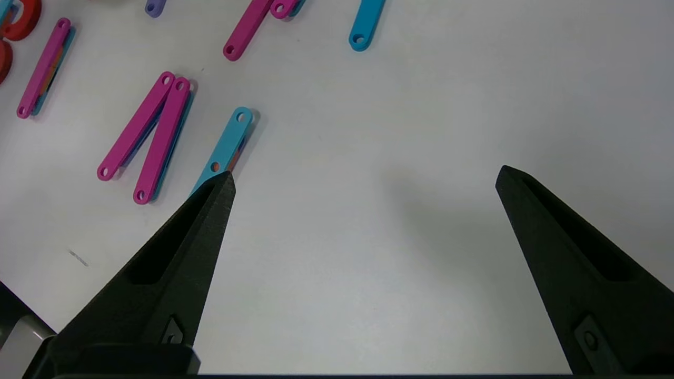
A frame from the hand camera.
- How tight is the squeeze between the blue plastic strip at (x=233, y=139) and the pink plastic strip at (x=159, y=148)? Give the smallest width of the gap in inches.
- 1.8 inches
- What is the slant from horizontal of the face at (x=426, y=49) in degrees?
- 0 deg
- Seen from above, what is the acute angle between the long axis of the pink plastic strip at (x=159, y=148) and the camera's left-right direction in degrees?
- 71 deg
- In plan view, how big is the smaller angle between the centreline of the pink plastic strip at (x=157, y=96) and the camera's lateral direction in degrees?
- 52 deg
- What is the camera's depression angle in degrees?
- 69 deg
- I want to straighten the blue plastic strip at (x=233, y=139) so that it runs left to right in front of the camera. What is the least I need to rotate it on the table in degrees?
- 60 deg
